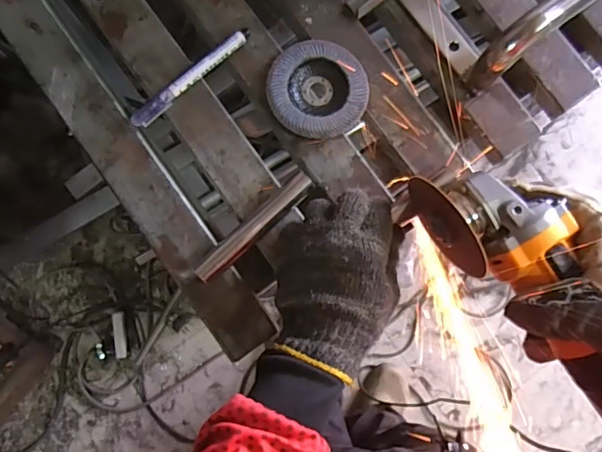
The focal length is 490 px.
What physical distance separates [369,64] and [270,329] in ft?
0.845

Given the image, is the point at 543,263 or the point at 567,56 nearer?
the point at 543,263

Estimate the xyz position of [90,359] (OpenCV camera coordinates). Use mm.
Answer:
(-505, 321, 1184)

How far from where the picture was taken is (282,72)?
1.454ft

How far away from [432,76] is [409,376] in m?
0.923

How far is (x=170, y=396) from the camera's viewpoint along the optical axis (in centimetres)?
119.0

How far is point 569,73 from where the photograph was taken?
0.462 metres

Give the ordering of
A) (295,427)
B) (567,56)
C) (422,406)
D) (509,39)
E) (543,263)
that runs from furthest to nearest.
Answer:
(422,406) → (567,56) → (509,39) → (543,263) → (295,427)

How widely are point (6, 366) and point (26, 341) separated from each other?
67 millimetres

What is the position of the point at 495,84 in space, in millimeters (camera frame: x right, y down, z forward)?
(178, -130, 453)

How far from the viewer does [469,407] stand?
1.201 metres

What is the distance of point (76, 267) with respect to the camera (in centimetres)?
120.0

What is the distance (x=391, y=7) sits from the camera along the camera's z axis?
0.463 metres

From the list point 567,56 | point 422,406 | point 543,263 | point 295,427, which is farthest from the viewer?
point 422,406

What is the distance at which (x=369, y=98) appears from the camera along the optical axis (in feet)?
1.484

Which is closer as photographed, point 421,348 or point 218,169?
point 218,169

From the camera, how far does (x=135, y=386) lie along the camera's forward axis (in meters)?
1.177

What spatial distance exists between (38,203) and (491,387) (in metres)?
1.219

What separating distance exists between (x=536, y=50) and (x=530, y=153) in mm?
898

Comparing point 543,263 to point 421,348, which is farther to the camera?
point 421,348

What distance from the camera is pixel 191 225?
43.5cm

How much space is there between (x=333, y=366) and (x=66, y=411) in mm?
1042

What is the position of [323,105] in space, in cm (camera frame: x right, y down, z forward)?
(2.0, -11.0, 45.0)
